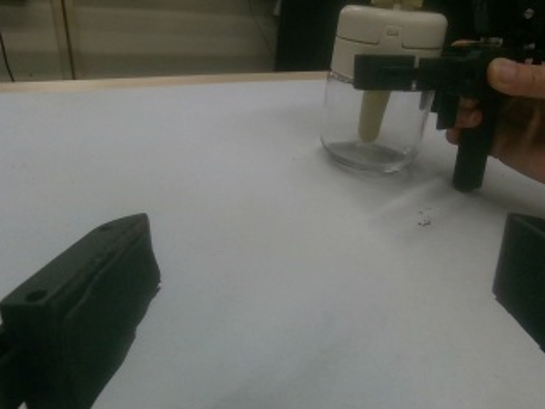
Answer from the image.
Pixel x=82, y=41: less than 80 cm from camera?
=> No
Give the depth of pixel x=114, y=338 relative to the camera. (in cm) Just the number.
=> 7.2
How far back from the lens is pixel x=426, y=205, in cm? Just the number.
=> 28.0
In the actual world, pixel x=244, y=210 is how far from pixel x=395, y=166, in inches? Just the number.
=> 5.5
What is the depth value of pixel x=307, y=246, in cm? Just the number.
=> 21.8
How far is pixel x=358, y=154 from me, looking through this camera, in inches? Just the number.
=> 11.5
